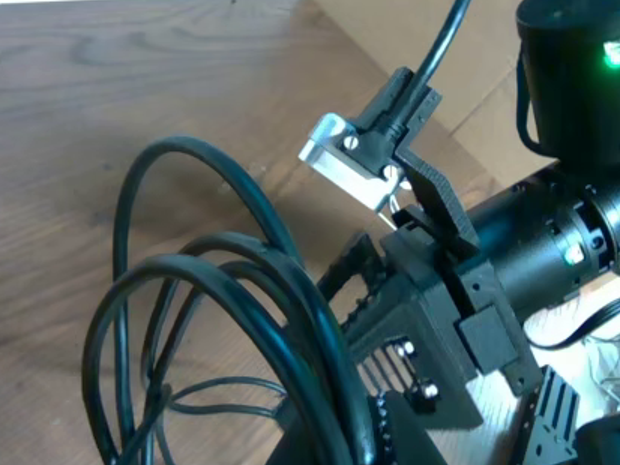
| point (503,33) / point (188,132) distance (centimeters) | 57 |
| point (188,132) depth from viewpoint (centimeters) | 58 |
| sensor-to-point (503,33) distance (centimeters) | 81 |
